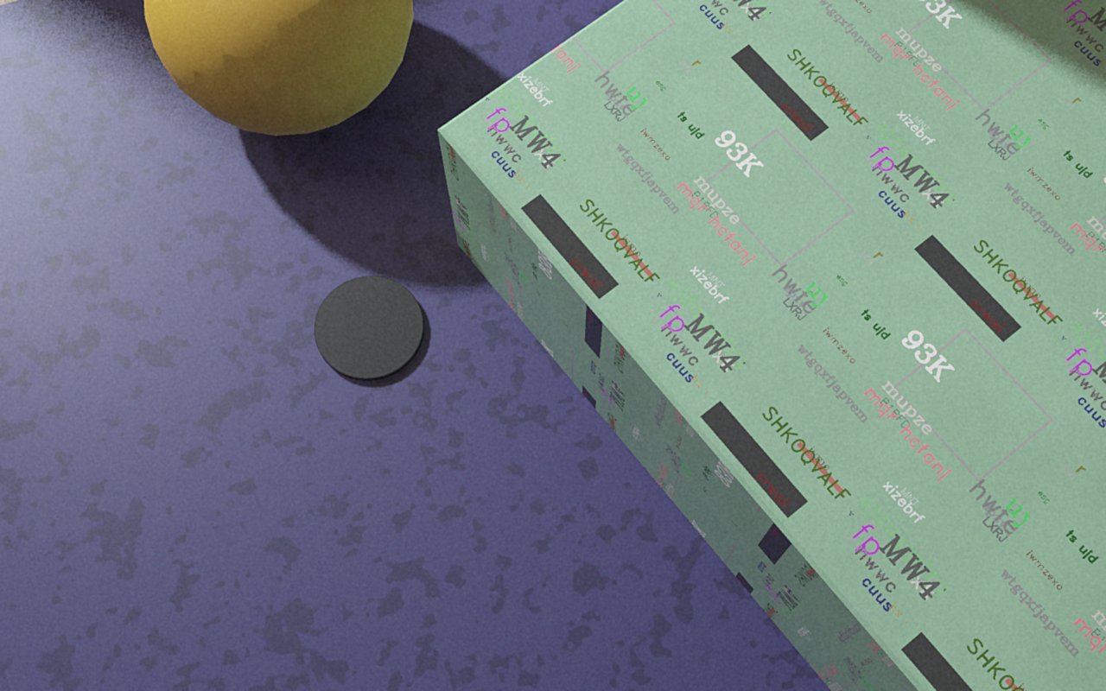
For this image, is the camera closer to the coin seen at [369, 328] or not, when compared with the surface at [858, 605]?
No
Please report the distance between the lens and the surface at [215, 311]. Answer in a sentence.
It's roughly 31.7 centimetres from the lens.
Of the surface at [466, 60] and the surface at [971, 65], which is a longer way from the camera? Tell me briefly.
Probably the surface at [466, 60].
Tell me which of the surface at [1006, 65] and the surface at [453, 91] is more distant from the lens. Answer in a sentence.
That's the surface at [453, 91].
